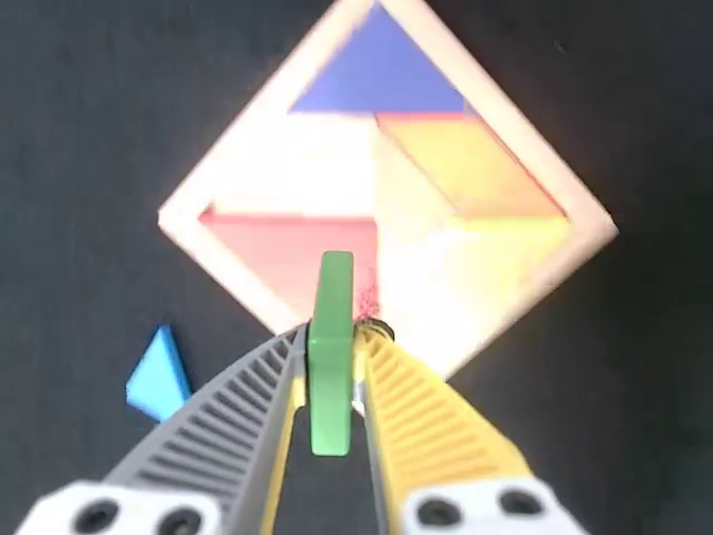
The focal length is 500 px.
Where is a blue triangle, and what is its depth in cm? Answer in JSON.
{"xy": [157, 387], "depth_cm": 22.7}
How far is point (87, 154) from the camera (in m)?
0.20
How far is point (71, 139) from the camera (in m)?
0.20
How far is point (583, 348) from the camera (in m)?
0.20
